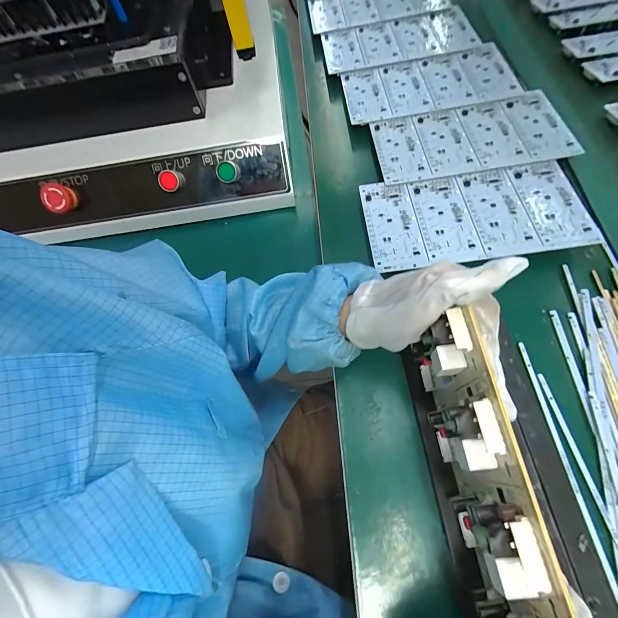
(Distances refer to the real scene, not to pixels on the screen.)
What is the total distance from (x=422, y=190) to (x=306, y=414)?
1.125 ft

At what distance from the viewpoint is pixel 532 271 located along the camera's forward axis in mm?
327

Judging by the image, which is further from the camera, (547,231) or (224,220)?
(224,220)

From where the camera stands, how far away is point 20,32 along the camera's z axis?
15.09 inches

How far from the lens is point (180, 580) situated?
192 millimetres

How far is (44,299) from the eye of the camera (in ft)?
0.53

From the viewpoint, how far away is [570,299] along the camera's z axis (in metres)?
0.32

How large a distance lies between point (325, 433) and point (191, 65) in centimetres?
55.8

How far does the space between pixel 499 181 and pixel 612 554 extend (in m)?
0.35

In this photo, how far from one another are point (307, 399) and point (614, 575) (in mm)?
360

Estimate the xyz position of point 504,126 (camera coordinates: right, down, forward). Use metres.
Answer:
(0.241, -0.225, 0.397)

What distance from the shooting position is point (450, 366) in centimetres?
20.4

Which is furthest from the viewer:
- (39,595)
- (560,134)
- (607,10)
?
(607,10)

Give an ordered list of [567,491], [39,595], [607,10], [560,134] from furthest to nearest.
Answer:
[607,10] → [560,134] → [567,491] → [39,595]

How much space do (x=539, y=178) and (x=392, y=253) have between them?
0.625 ft

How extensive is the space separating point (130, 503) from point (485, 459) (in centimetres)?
19.7

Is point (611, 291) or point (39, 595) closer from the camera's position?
point (39, 595)

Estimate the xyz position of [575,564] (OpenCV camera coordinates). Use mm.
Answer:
(190, 182, 229)

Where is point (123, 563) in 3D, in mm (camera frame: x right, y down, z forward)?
(-94, 129, 164)

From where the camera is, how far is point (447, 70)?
0.46m

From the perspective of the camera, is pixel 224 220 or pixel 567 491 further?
pixel 224 220

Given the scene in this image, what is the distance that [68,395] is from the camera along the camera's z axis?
0.17 meters

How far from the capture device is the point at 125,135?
444 millimetres
